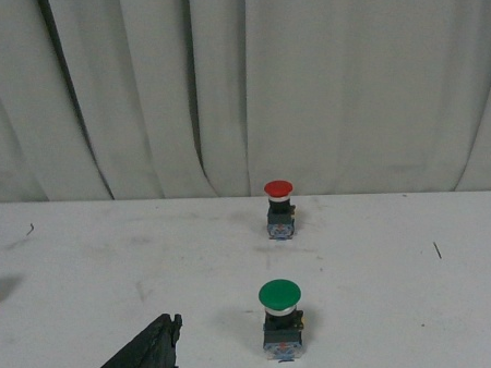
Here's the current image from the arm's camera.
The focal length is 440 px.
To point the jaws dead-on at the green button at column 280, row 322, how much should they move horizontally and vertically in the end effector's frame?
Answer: Left: 1.1 inches; down: 8.3 inches
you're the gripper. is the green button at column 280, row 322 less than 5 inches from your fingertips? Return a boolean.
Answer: False
